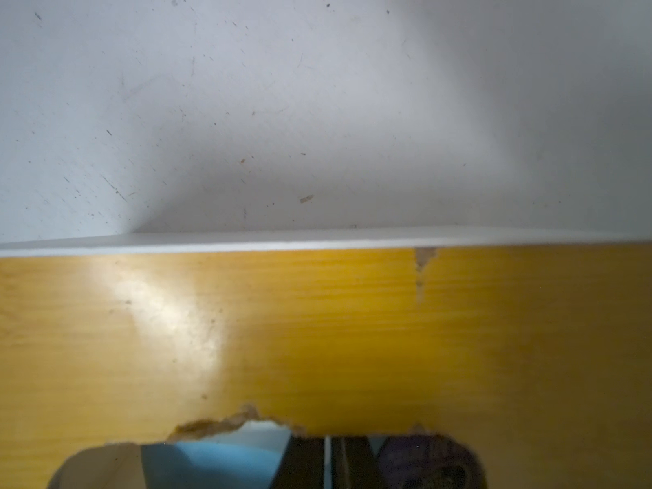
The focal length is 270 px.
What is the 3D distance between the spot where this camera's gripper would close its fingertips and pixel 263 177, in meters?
0.097

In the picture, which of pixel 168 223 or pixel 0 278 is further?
pixel 168 223

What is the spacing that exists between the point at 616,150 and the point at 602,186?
0.057ft

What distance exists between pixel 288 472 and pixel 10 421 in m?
0.068

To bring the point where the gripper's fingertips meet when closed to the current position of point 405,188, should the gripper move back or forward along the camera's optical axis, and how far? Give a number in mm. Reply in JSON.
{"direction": "forward", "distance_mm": 45}

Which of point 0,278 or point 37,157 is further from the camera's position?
point 37,157

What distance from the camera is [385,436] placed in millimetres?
66

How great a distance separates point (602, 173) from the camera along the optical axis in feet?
0.469

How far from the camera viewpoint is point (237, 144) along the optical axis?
0.444 ft

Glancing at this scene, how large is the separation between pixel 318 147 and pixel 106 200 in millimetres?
109

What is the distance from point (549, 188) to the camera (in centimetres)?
14.3

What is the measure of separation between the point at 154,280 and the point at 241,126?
0.311ft

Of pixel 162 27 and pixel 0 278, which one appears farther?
pixel 162 27

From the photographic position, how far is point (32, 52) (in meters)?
0.128

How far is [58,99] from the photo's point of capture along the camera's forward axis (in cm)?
13.0

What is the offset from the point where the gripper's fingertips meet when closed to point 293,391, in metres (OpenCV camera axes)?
(-0.008, -0.018, -0.032)

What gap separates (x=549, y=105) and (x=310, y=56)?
4.78 inches

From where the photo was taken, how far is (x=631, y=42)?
135 mm

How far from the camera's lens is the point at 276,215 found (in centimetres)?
14.0

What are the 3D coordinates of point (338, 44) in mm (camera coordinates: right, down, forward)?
(6, -90, 131)

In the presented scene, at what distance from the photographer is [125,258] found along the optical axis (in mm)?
64

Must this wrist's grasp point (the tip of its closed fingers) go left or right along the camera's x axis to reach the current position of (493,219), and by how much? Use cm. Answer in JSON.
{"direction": "right", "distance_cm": 8.7}

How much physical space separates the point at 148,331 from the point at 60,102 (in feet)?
0.449

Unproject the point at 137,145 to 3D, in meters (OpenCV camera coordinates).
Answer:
(-0.093, -0.045, 0.134)

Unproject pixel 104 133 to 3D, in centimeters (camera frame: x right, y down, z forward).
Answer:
(-10.8, -5.1, 13.3)
